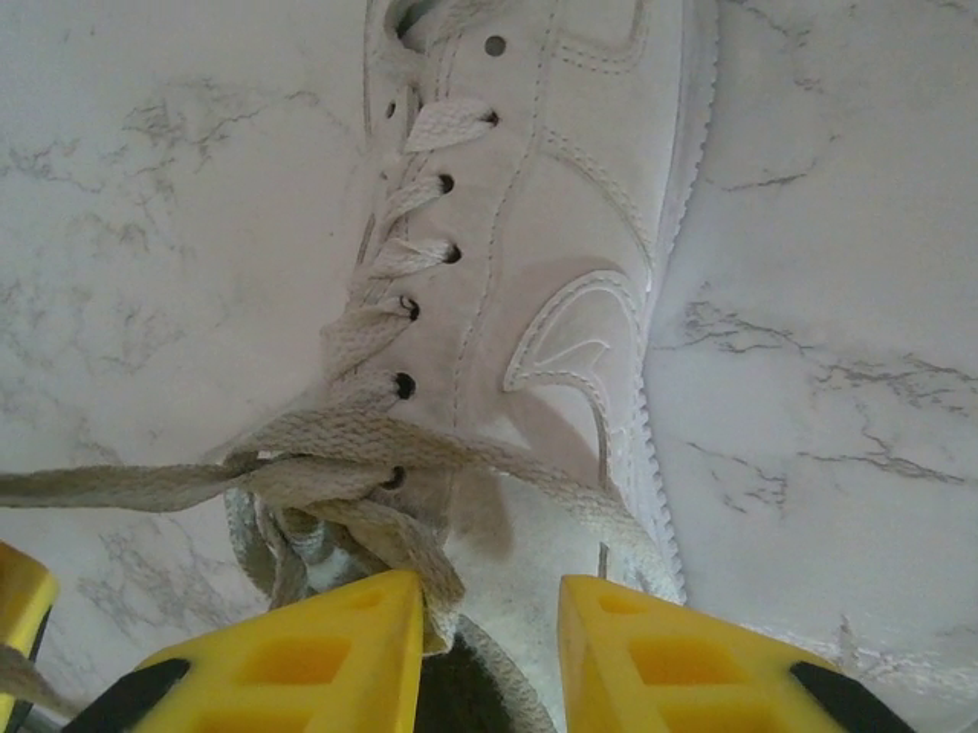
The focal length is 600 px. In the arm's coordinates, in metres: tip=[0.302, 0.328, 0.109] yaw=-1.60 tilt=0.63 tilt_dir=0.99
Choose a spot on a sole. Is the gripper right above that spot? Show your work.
Sole: at (700, 45)
Where the gripper would land: (501, 596)
Error right in the picture ≈ 0.009 m
Error up in the picture ≈ 0.107 m
Picture right, in the arm's axes = (cos(yaw), sin(yaw)) = (cos(-1.60), sin(-1.60)) = (-0.029, -1.000)
Picture up, in the arm's axes = (-sin(yaw), cos(yaw)) = (1.000, -0.029)
Move = error right · picture right + error up · picture up = 0.009 · (-0.029, -1.000) + 0.107 · (1.000, -0.029) = (0.107, -0.012) m
Goal = tip + move = (0.302, 0.328) + (0.107, -0.012) = (0.409, 0.316) m
Distance to move = √(0.107² + (-0.012)²) = 0.108 m
Lined up (within 0.02 m)? 0.108 ≥ 0.02, so no
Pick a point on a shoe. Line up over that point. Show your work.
Shoe: at (535, 129)
Where the gripper would land: (501, 596)
Error right in the picture ≈ -0.006 m (measured in the arm's xy plane; from this camera angle, the point appears right of the landing spot)
Error up in the picture ≈ 0.078 m
Picture right, in the arm's axes = (cos(yaw), sin(yaw)) = (cos(-1.60), sin(-1.60)) = (-0.029, -1.000)
Picture up, in the arm's axes = (-sin(yaw), cos(yaw)) = (1.000, -0.029)
Move = error right · picture right + error up · picture up = -0.006 · (-0.029, -1.000) + 0.078 · (1.000, -0.029) = (0.078, 0.004) m
Goal = tip + move = (0.302, 0.328) + (0.078, 0.004) = (0.380, 0.332) m
Distance to move = √(0.078² + 0.004²) = 0.078 m
Lined up before the move (within 0.02 m)? 0.078 ≥ 0.02, so no
